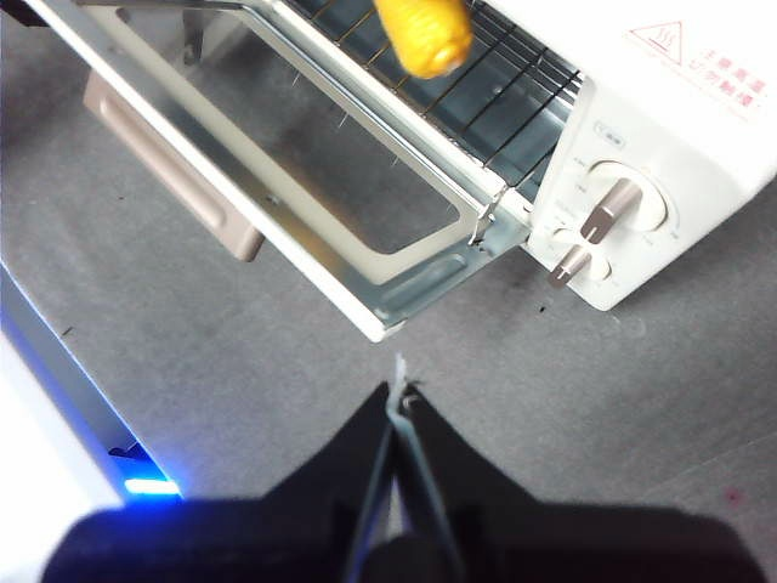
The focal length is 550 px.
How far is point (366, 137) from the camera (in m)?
0.408
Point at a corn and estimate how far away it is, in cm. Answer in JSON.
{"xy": [421, 33], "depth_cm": 25.2}
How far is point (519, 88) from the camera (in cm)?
38.9
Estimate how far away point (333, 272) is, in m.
0.214
